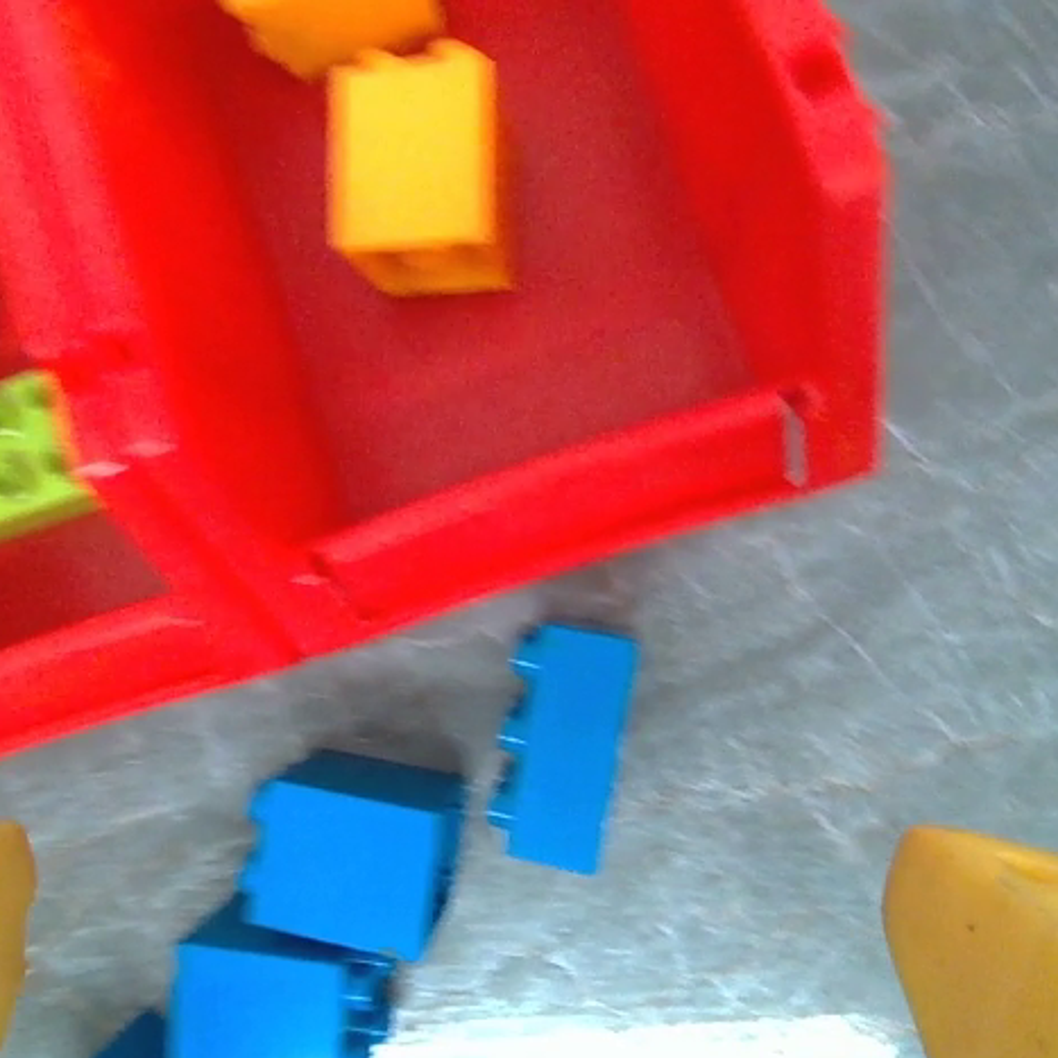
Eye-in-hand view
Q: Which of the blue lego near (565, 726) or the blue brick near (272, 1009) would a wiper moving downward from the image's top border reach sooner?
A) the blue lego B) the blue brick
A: A)
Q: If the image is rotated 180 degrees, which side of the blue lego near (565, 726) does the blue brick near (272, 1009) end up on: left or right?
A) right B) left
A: A)
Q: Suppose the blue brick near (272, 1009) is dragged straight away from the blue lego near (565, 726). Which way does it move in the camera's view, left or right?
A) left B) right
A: A)
